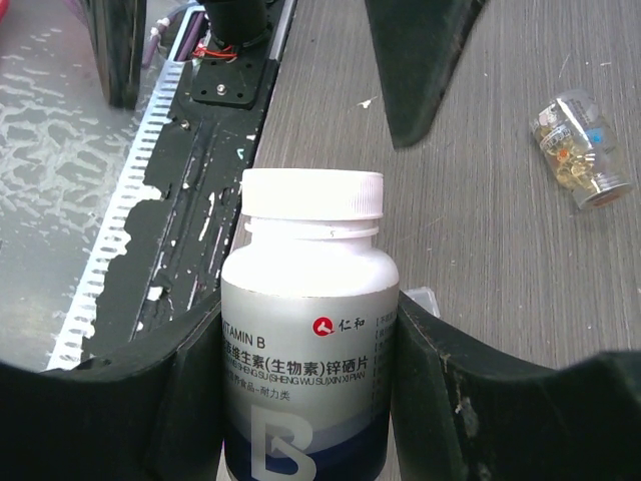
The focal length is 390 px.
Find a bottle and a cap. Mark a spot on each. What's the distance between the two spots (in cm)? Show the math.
Bottle: at (310, 293), depth ≈ 9.0 cm
Cap: at (294, 194), depth ≈ 9.3 cm
Offset in the image plane ≈ 2.3 cm
Depth offset = 9.3 − 9.0 = 0.3 cm
Distance = √(offset in the image plane² + depth offset²) = √(2.3² + 0.3²) = 2.3 cm
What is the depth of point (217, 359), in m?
0.112
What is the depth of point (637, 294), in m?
0.313
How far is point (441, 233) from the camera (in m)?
0.344
